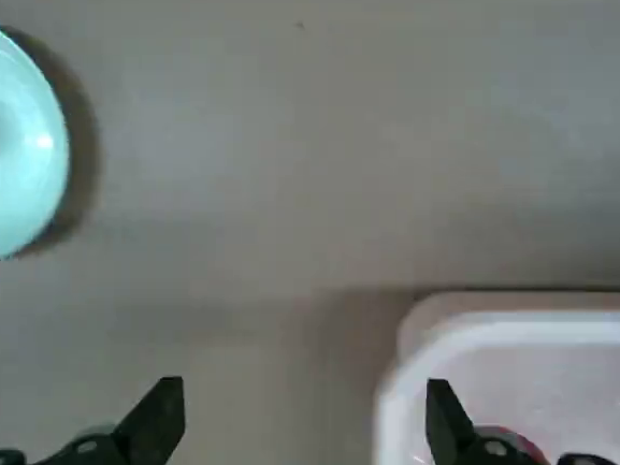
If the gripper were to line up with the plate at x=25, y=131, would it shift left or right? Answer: left
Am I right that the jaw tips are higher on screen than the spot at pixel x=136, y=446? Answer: yes
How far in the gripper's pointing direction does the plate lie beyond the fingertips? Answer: 20.4 cm
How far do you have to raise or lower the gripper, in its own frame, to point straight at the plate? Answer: up 12.5 cm
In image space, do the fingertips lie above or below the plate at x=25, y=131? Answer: below
